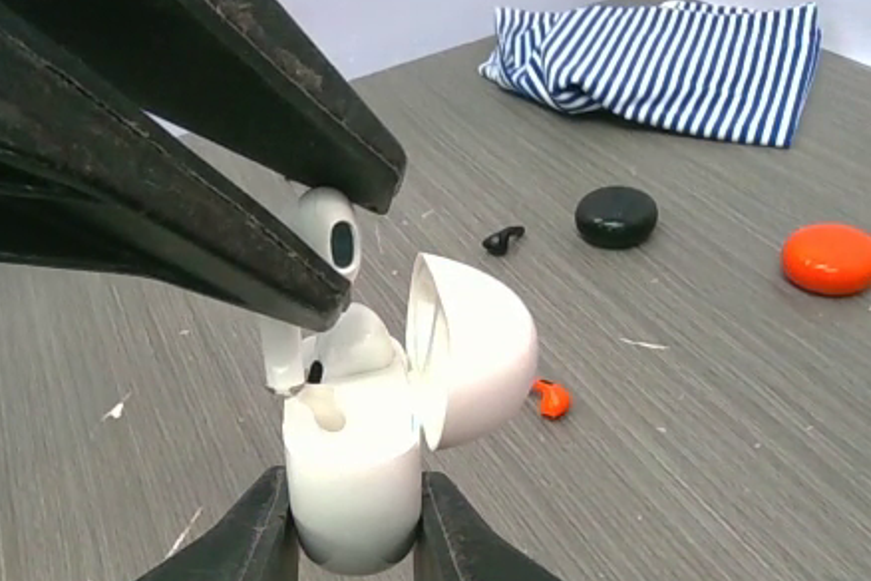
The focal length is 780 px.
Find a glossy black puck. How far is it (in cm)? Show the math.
Location: (619, 215)
Edges: (575, 217), (657, 217)
Size in the image = 657 − 575 = 82 px
Physical size ≈ 4.8 cm
Depth = focal length × physical size ÷ size in the image = 780 × 4.8 ÷ 82 = 45.7 cm
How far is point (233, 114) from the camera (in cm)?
10.5
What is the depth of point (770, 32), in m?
0.610
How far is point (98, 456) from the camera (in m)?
0.416
